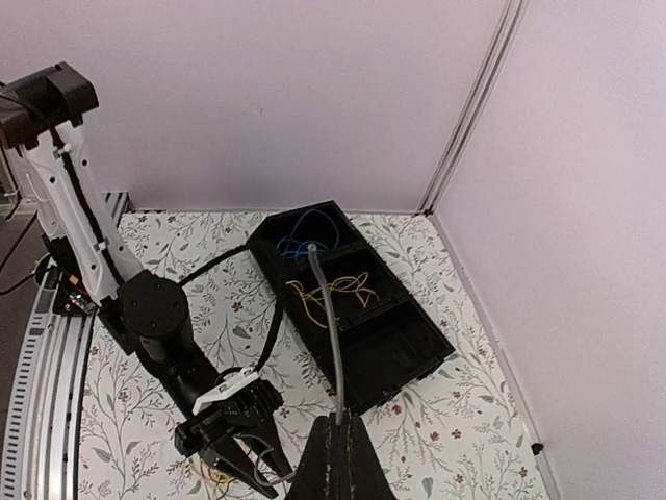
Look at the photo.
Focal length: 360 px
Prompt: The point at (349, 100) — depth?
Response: 653mm

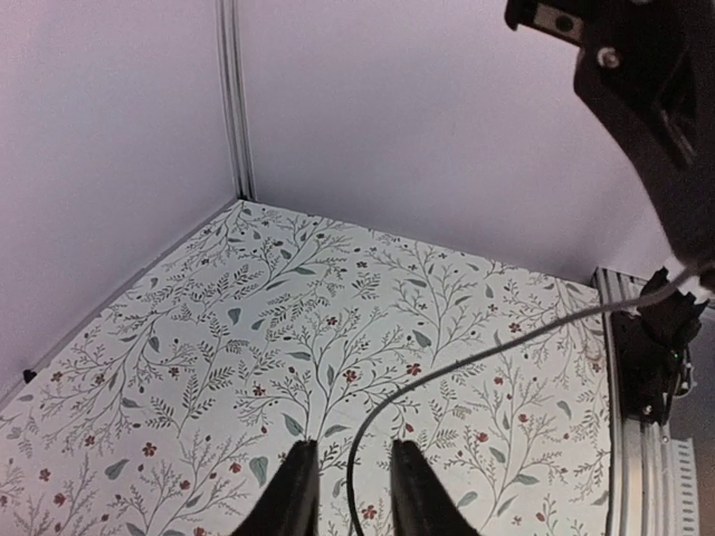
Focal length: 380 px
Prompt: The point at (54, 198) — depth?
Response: 404mm

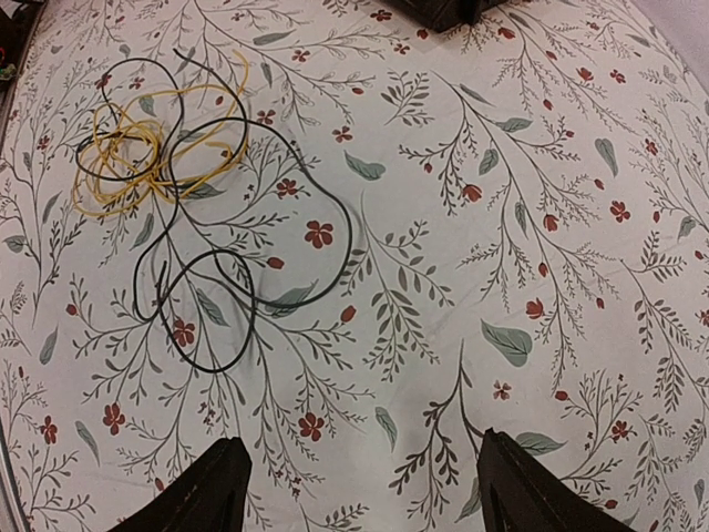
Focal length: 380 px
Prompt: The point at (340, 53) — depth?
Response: 251mm

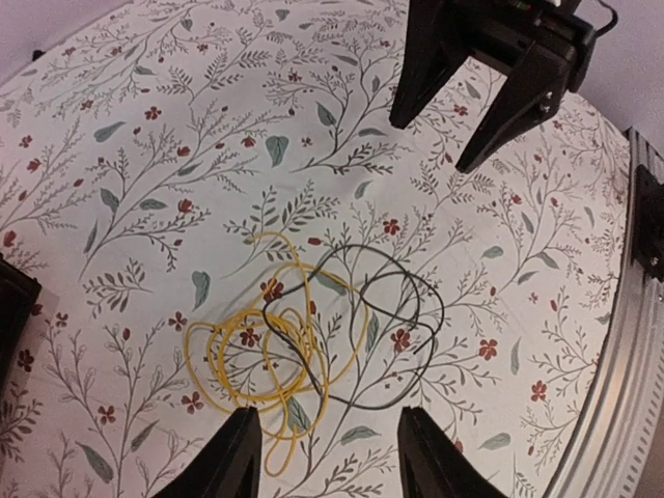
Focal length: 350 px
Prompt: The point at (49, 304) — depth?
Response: 203mm

